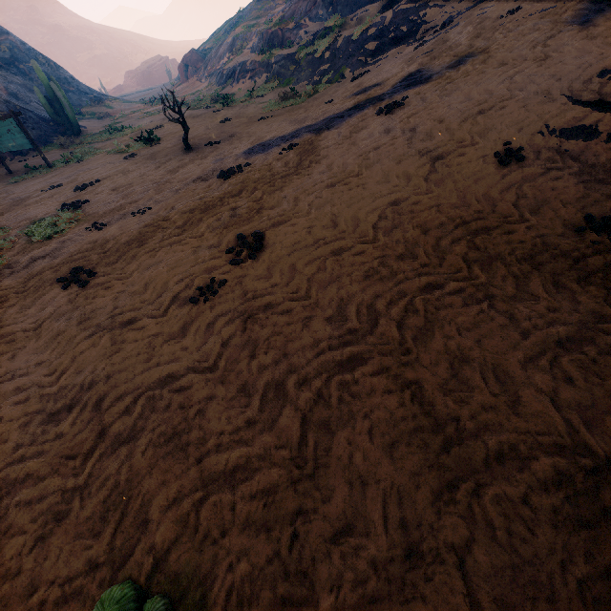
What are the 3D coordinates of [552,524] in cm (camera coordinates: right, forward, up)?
(150, 186, -133)

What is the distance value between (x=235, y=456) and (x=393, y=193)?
14.9 ft

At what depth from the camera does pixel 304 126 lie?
927 centimetres

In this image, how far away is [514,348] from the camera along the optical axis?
110 inches

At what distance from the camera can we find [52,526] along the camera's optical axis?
2.39 metres

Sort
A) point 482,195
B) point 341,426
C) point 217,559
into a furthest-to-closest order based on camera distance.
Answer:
point 482,195 > point 341,426 > point 217,559

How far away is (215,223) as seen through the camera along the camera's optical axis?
5.81 meters

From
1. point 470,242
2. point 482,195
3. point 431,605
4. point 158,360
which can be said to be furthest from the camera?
point 482,195

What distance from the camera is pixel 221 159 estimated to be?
30.3 ft

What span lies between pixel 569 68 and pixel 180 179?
8.83m

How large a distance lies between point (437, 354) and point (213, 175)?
7.61 m

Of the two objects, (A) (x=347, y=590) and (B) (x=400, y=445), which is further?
(B) (x=400, y=445)

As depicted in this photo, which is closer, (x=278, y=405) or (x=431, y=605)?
(x=431, y=605)

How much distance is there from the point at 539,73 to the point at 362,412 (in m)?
7.38

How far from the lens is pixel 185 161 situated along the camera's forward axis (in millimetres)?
10000

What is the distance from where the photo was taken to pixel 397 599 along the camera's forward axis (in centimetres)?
175

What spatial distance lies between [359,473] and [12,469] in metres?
3.15

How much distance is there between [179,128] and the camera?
1558 centimetres

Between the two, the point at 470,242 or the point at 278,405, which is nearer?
the point at 278,405

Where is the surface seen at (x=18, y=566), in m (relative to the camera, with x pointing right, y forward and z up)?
(-2.09, 2.22, -1.90)

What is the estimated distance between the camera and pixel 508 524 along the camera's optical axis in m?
1.89

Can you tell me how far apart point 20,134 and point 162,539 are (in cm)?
1780

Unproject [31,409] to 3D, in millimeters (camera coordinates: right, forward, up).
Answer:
(-2990, 3328, -1128)
